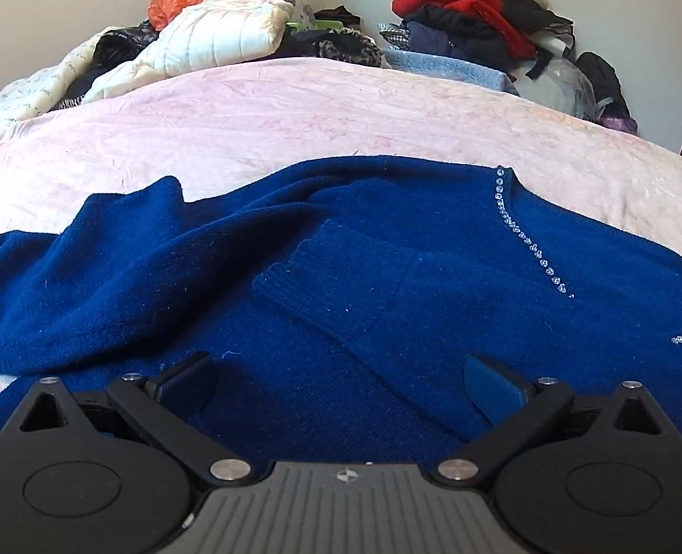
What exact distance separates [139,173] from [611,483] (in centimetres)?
34.1

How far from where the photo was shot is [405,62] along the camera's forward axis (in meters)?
0.861

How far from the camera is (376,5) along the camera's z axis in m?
2.195

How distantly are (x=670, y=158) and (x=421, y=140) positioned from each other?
44.2 centimetres

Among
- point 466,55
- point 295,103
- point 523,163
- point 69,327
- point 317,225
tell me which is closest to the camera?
point 69,327

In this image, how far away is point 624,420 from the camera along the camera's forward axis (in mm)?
71

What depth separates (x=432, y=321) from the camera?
0.546ft

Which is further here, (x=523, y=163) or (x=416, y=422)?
(x=523, y=163)

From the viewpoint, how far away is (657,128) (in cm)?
148.9

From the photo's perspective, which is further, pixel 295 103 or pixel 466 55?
pixel 466 55

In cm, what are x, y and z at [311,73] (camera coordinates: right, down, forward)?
(-5.1, -33.7, 58.2)

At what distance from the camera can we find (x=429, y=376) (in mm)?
143

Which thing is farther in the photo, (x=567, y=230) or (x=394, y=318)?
(x=567, y=230)

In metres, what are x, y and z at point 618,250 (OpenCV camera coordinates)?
(0.186, -0.016, 0.212)

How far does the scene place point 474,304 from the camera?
0.175m

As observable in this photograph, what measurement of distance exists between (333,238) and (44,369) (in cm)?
16.3

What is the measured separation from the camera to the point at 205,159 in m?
0.303

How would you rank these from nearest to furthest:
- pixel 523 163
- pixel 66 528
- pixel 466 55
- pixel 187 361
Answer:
pixel 66 528
pixel 187 361
pixel 523 163
pixel 466 55

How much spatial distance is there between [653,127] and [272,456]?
2.399 metres

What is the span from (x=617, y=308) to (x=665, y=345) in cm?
3.6

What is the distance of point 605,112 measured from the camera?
1.465m

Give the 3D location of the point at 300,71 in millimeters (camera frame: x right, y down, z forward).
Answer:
(-68, -342, 583)

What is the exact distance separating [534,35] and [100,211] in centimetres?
191.7
